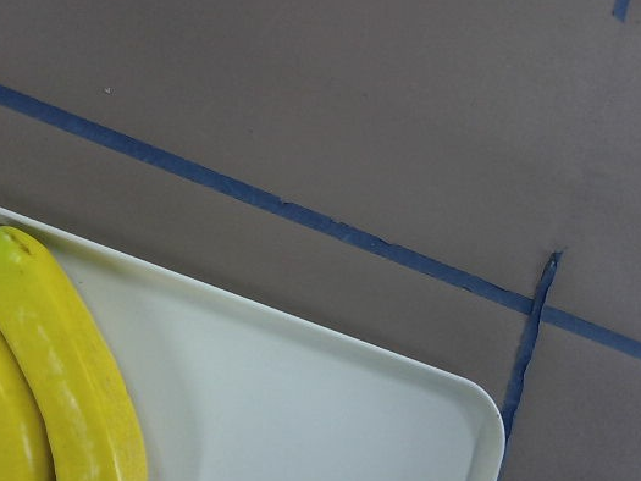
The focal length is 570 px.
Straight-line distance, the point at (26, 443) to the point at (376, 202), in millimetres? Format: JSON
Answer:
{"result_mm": 213}
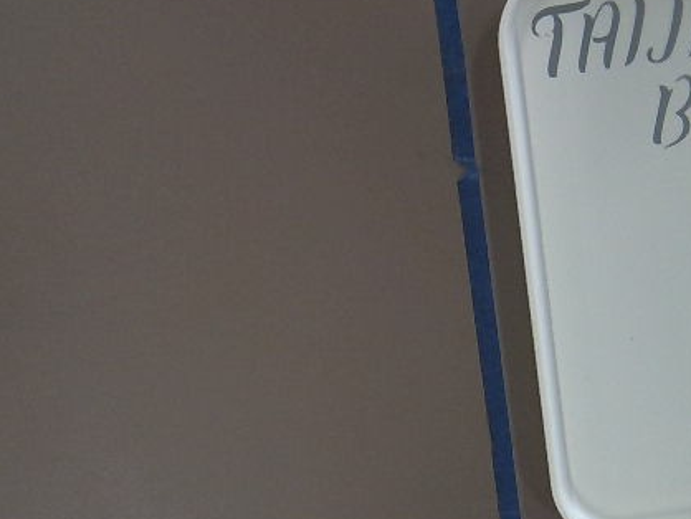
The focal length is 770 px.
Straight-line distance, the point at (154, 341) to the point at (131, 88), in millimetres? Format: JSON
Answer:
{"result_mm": 117}
